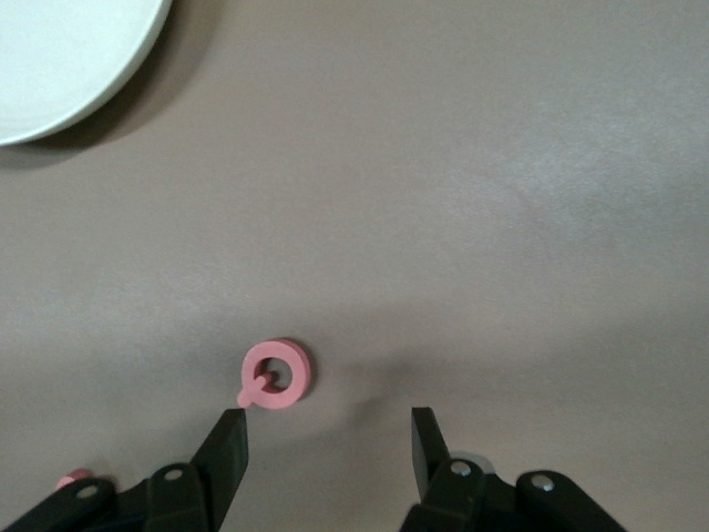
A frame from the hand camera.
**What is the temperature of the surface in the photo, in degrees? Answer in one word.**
Unknown

**am i left of the beige plate at <55, 57>**
No.

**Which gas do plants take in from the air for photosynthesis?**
Plants take in carbon dioxide for photosynthesis.

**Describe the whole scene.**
A plain grey surface fills most of the view, with part of a white, round, plate-like object in the top left corner. A pink piece shaped like the letter Q lies on the surface, and a bit of another pink object shows at the lower left. Two black gripper fingers reach in from the bottom edge.

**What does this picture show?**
It shows a pink Q-shaped piece on a grey surface, with two black gripper fingers below it and part of a white round dish at the top left.

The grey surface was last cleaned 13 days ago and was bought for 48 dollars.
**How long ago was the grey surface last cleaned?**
The grey surface was last cleaned 13 days ago.

